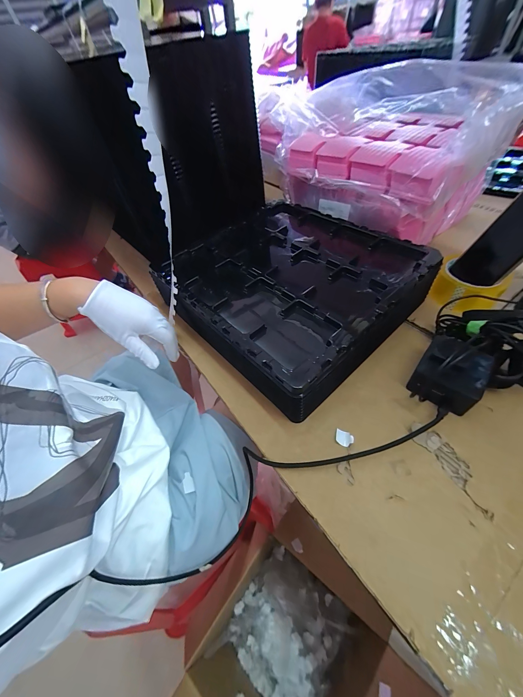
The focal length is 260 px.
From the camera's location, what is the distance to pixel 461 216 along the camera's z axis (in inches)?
26.30

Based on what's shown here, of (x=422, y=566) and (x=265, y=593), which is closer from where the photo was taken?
(x=422, y=566)

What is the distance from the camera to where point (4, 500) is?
0.19 m

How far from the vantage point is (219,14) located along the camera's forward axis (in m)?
1.40

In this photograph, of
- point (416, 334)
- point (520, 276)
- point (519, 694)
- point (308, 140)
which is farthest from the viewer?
point (308, 140)

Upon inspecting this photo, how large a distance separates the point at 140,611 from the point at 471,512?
42.5cm

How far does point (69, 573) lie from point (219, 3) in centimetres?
231.8

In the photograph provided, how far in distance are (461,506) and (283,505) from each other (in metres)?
0.77

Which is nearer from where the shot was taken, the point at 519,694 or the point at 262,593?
the point at 519,694

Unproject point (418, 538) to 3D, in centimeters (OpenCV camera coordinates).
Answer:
(15.5, 18.9, 25.5)

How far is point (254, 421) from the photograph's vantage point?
1.138 feet

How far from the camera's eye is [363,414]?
344mm

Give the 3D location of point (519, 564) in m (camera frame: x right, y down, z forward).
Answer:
(0.242, 0.203, 0.242)

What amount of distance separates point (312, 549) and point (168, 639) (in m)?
0.56

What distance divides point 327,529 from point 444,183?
0.52m

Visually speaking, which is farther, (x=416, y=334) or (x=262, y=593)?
(x=262, y=593)

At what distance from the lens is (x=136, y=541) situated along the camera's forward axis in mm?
330

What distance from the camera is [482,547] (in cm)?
25.0

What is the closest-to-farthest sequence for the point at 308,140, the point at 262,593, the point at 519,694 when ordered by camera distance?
the point at 519,694
the point at 308,140
the point at 262,593

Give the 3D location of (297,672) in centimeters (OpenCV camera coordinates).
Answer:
(8.2, 73.3, 58.1)

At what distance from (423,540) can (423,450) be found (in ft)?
0.30

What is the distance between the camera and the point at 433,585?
23.7 cm

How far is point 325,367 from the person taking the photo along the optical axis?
0.973 feet
